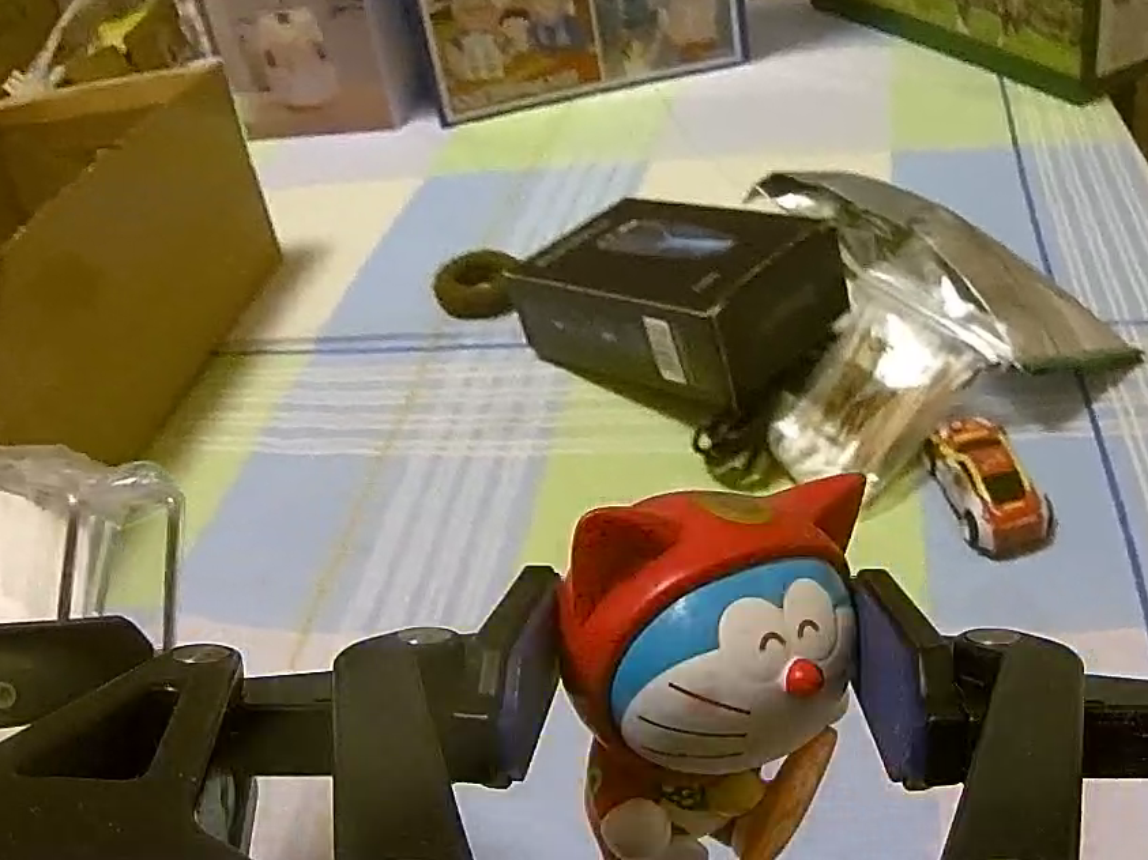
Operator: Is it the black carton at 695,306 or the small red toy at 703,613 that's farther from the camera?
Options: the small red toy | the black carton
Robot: the black carton
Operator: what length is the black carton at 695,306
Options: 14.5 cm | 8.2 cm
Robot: 14.5 cm
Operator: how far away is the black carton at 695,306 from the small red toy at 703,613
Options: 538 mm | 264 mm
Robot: 264 mm
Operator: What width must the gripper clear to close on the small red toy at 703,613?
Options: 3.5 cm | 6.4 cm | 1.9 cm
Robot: 3.5 cm
